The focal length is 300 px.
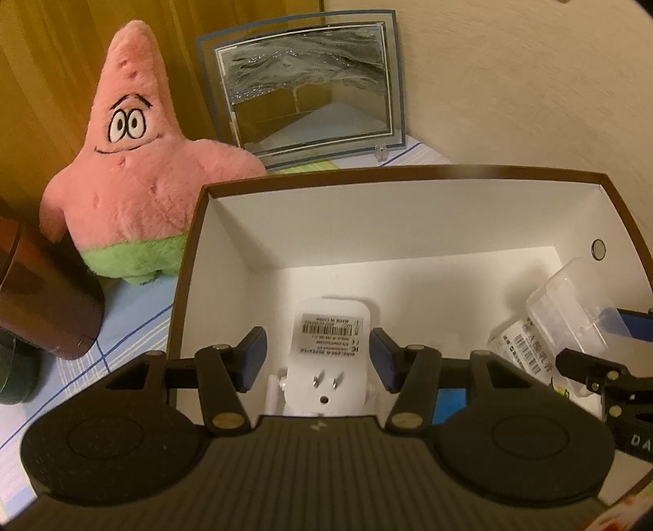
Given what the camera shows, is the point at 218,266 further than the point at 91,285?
No

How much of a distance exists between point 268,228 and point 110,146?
0.513 ft

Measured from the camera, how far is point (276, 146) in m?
0.34

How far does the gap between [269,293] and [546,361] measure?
25.2cm

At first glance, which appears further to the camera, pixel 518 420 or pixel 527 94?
pixel 527 94

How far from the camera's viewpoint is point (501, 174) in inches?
7.18

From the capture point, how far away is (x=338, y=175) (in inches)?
7.42

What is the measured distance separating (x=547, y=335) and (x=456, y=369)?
12.1 cm

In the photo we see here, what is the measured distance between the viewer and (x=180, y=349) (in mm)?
143

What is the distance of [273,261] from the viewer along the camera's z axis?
271mm

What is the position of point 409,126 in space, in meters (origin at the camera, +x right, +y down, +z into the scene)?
(0.127, -0.182, 0.375)

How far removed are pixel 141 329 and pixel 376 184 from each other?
0.26m

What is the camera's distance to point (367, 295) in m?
0.26

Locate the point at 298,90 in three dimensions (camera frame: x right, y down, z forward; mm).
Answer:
(-20, -184, 295)

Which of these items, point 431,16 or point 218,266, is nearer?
point 218,266

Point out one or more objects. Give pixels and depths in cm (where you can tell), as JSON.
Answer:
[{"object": "barcoded packet", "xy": [522, 351], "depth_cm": 19.6}, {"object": "white plug-in wireless repeater", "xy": [333, 326], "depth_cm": 21.8}, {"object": "brown-rimmed cardboard box", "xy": [392, 176], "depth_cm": 18.8}, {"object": "brown cylinder", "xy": [45, 286]}, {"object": "pink starfish plush", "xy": [135, 163], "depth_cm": 20.1}]

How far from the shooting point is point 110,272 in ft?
0.79

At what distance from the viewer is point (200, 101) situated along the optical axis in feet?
0.98
